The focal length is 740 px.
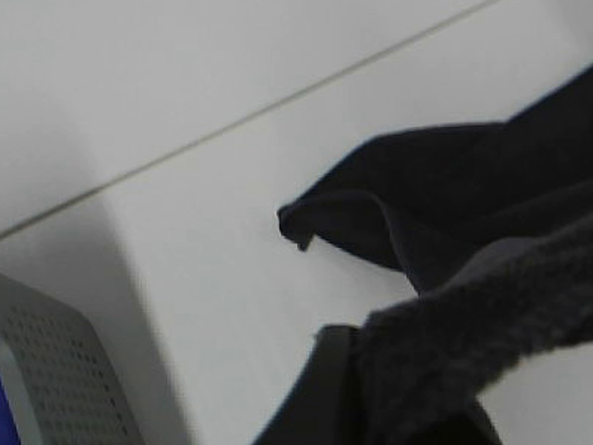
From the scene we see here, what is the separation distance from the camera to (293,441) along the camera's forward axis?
0.275ft

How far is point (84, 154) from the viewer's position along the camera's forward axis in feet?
1.910

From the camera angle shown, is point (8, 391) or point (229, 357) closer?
point (8, 391)

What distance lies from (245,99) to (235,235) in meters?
0.107

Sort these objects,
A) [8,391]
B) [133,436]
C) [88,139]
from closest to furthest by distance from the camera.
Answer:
1. [8,391]
2. [133,436]
3. [88,139]

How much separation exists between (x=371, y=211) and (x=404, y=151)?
4.8 cm

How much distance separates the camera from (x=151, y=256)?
54.8 cm

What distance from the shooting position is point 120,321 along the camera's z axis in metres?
0.539

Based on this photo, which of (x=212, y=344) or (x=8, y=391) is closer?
(x=8, y=391)

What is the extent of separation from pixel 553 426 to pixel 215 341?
0.229m

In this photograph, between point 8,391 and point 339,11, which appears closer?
point 8,391

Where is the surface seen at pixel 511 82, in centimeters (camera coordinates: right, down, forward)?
(15.7, -10.2, 52.6)

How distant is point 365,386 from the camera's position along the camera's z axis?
101 millimetres

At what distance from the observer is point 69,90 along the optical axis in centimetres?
60.1

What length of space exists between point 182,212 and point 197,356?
0.105 metres

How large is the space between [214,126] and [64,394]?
0.238 m

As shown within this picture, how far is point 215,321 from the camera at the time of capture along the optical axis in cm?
52.4

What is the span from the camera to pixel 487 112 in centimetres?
52.3

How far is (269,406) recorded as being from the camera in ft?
1.638

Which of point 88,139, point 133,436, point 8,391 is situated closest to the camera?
point 8,391

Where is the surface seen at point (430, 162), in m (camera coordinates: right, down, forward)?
(0.092, -0.042, 0.499)

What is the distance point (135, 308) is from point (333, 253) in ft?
0.479

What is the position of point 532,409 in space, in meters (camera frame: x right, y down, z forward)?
(0.149, 0.118, 0.461)
